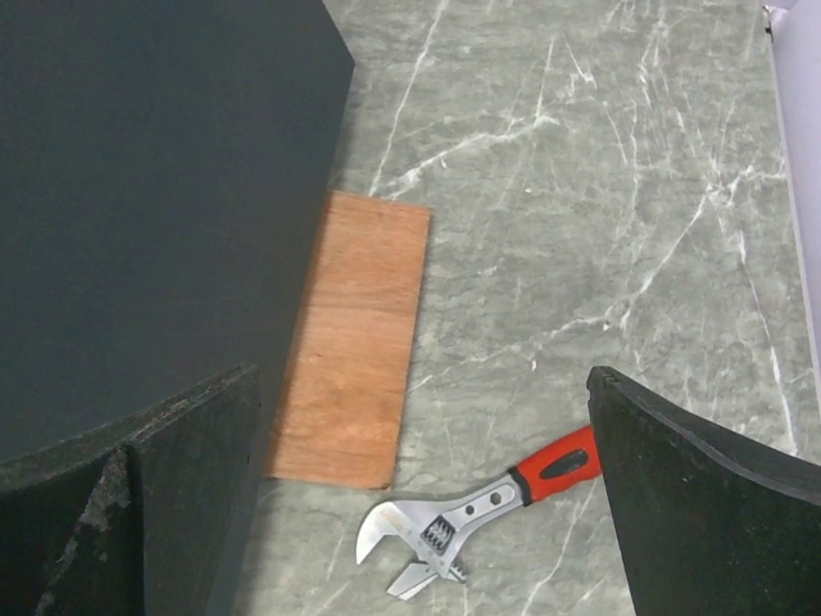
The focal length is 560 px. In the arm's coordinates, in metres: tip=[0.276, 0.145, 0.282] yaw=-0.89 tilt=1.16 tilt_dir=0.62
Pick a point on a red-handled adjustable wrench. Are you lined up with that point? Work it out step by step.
Red-handled adjustable wrench: pixel (472, 506)
Spot straight below the gripper: (383, 433)
Offset right in the image: about 0.066 m
Offset up in the image: about -0.051 m
Image right, in the arm's axes = (cos(yaw), sin(yaw)) = (cos(-0.89), sin(-0.89)) = (0.629, -0.777)
Image up, in the arm's axes = (-sin(yaw), cos(yaw)) = (0.777, 0.629)
Move = offset right * image right + offset up * image up = 0.066 * (0.629, -0.777) + (-0.051) * (0.777, 0.629) = (0.002, -0.083) m
New position = tip + move = (0.276, 0.145) + (0.002, -0.083) = (0.278, 0.062) m
Distance to move = sqrt(0.002^2 + (-0.083)^2) = 0.083 m
Lined up (within 0.02 m)? 0.083 >= 0.02, so no
